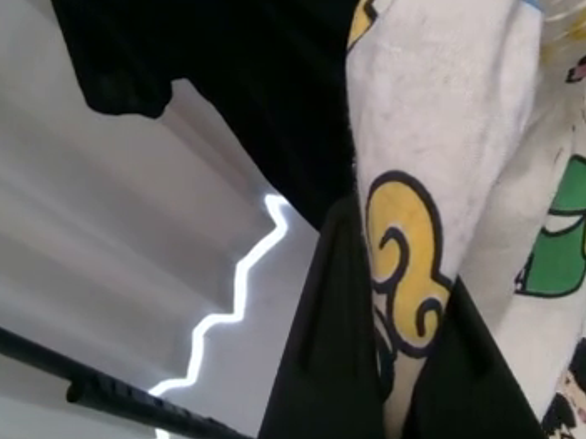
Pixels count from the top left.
Input: Tell me the distance between the camera and the point at [102, 94]. I need it in millimeters. Leave out the unit.
Output: 700
Input: 700 mm — is the point at [204, 346] closer than that to the camera? Reply YES or NO.
Output: NO
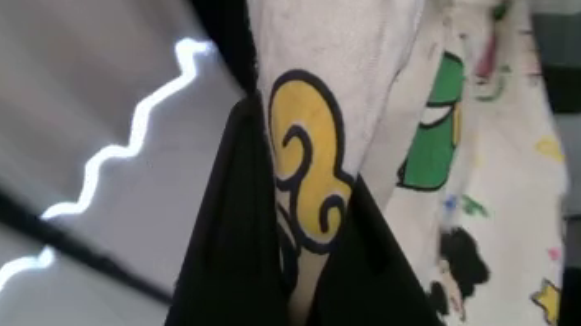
Input: Tell me the distance between the camera and the point at [148, 124]. I need it in millimeters. Leave out the unit.
Output: 1300
Input: 2300 mm — is the point at [176, 74] closer than that to the camera? Reply YES or NO.
Output: YES
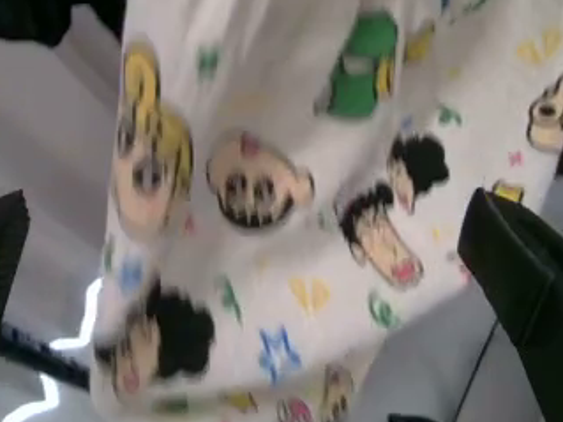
Input: Tell me the distance between the camera and the point at [493, 115]. I need it in millimeters. Leave out the unit.
Output: 371
Input: 2200 mm — is the point at [4, 168] closer than that to the camera? Reply YES or NO.
Output: YES
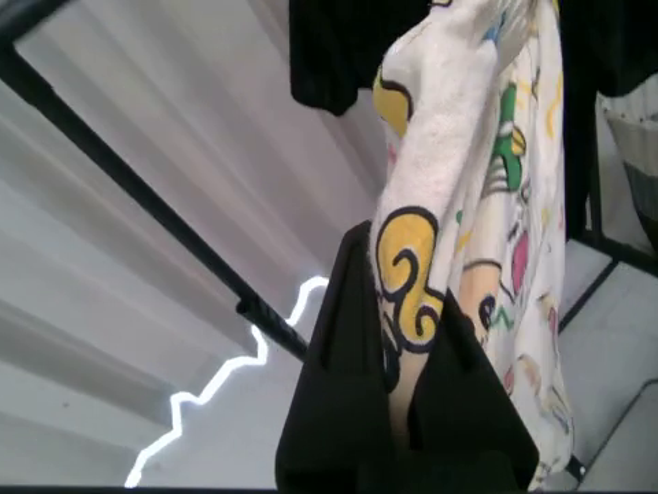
Input: Tell me the distance between the camera and the point at [8, 310]. I need it in millimeters. Leave out the unit.
Output: 908
Input: 2000 mm — is the point at [77, 301] closer than that to the camera? Reply YES or NO.
Output: YES
